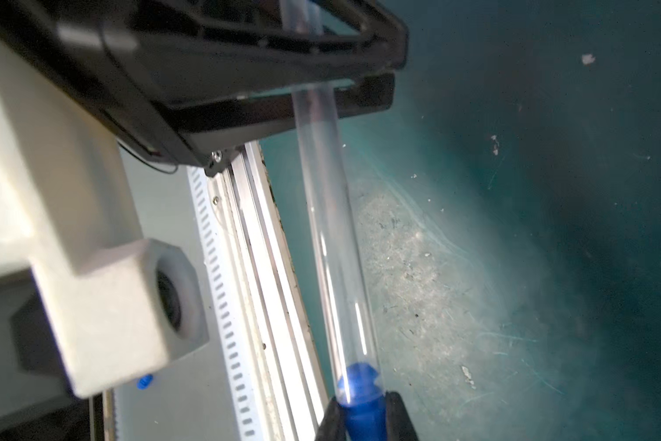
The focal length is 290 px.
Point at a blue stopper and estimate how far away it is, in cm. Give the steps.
Position in the image: (364, 409)
Edges: (345, 414), (384, 405)
Size in pixels = sqrt((384 - 345)**2 + (414 - 405)**2) = 40 px
Physical size ~ 1.1 cm
Distance = focal length * physical size / size in pixels = 290 * 1.1 / 40 = 8.0 cm
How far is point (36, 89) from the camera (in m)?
0.062
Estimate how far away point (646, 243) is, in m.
0.150
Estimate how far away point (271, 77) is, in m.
0.084
